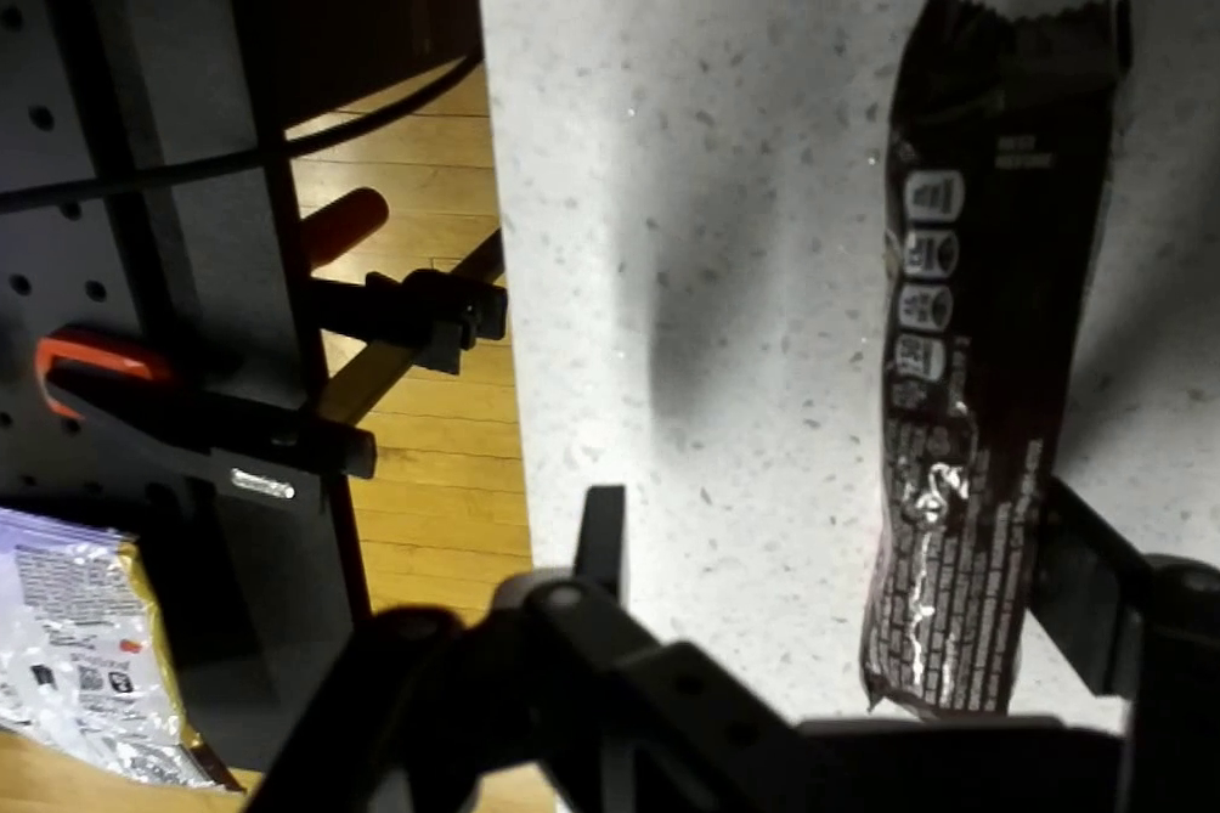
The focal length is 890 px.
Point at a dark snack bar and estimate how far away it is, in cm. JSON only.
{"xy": [1004, 95], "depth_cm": 12.5}
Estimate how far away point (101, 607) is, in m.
0.306
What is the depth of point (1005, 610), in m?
0.158
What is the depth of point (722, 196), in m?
0.158
